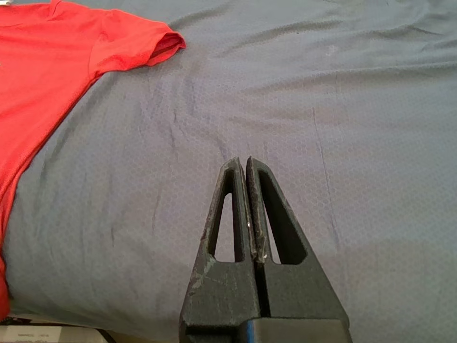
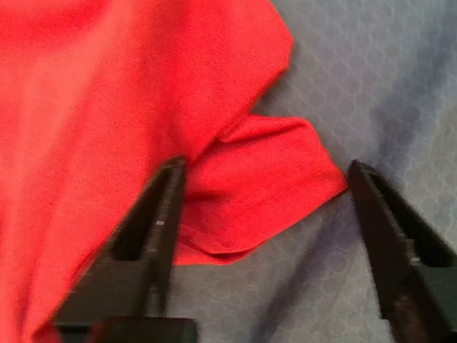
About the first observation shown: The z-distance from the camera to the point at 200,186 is 34 centimetres.
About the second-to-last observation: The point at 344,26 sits 53 centimetres from the camera.
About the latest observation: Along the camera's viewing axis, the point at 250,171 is 12 centimetres out.
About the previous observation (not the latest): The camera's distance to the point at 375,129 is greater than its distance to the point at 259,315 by 31 centimetres.
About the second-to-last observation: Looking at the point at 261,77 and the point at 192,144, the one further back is the point at 261,77.
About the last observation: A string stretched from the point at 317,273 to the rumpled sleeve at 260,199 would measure 4 centimetres.
